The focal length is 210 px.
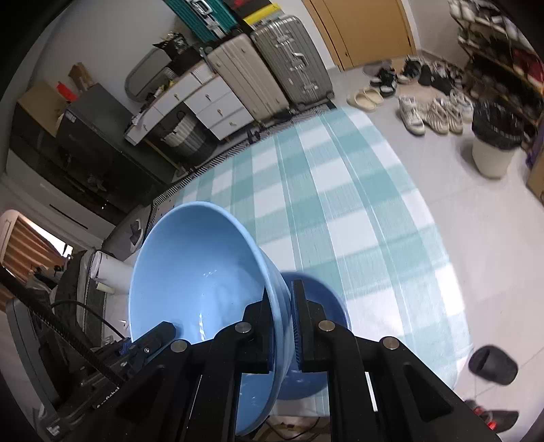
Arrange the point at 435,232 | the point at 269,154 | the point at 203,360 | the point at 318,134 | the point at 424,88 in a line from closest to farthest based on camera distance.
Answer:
the point at 203,360 < the point at 435,232 < the point at 318,134 < the point at 269,154 < the point at 424,88

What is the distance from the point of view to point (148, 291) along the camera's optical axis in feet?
0.563

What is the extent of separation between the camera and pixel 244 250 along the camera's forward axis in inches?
7.01

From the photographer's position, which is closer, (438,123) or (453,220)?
(453,220)

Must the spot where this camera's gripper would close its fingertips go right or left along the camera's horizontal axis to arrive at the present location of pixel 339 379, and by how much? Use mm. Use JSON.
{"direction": "right", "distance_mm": 17}

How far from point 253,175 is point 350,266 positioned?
36.0cm

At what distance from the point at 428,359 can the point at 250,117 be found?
170.4cm

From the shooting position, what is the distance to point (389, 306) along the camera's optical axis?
0.274m

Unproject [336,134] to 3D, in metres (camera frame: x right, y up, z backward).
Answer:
(0.140, 0.260, -0.479)

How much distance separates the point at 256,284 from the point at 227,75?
149.0cm

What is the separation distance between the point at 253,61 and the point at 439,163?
1267 millimetres

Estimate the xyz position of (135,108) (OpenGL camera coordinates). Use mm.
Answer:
(-1481, 1285, -1429)

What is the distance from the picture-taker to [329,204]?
1.315ft

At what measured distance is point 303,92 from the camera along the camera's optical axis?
4.118 ft

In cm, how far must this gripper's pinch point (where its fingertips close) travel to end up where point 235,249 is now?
7.0

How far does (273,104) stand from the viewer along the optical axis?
1.337 metres

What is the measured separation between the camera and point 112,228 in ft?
7.496

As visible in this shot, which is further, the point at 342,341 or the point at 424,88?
the point at 424,88

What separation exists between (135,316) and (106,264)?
816 millimetres

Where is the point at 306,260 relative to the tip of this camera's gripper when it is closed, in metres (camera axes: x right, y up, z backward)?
(0.044, -0.008, -0.244)

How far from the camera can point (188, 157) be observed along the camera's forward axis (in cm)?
165.5

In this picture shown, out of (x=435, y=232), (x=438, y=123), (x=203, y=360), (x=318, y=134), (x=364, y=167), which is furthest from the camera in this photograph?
(x=438, y=123)

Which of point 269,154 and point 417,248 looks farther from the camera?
point 269,154

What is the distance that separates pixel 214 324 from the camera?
0.187m

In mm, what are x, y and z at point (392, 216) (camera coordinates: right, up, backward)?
(195, 33, -329)

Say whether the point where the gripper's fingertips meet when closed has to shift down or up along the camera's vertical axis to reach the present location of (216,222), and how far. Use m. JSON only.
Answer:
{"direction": "up", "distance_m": 0.047}

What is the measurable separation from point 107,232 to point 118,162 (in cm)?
149.4
